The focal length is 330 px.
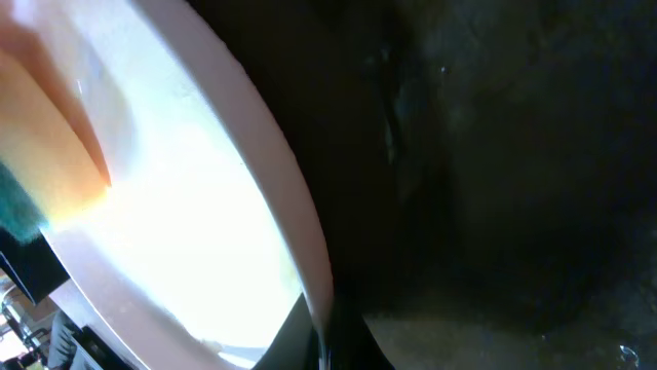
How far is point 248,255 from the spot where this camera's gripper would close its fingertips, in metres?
0.031

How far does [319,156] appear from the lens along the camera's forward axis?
3.30 inches

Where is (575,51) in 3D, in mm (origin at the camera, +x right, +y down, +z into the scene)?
(36, -19, 48)

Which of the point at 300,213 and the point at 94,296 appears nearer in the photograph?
the point at 300,213

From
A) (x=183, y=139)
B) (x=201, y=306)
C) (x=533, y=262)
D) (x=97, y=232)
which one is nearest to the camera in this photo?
(x=533, y=262)

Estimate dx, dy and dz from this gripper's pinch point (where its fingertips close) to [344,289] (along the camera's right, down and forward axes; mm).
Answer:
(6, -3, 6)

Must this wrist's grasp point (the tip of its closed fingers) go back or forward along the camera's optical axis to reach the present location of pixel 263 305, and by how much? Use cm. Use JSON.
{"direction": "forward", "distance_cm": 2.2}

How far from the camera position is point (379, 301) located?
0.095m

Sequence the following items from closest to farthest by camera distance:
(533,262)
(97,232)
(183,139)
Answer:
(533,262) → (183,139) → (97,232)

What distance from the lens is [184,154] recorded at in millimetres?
105

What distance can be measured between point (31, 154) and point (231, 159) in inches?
3.48

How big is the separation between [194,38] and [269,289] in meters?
0.078

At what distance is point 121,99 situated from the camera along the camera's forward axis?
0.358 ft

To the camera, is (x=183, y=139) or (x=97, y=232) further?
(x=97, y=232)

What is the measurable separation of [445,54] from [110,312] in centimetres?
18.4

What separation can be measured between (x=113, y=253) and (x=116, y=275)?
0.011 m

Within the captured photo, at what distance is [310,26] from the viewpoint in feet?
0.231

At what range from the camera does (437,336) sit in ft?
0.288

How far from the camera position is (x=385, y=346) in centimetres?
10.2

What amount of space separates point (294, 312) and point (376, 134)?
0.045m

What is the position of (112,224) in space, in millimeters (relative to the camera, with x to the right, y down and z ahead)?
(-101, 19, 157)

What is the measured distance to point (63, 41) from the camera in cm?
11.2

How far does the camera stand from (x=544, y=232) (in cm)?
6.1

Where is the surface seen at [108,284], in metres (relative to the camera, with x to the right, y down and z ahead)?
(-0.109, 0.050, 0.165)

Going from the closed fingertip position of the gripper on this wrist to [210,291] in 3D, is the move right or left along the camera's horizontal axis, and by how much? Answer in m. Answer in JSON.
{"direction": "left", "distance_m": 0.046}

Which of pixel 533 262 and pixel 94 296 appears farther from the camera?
pixel 94 296
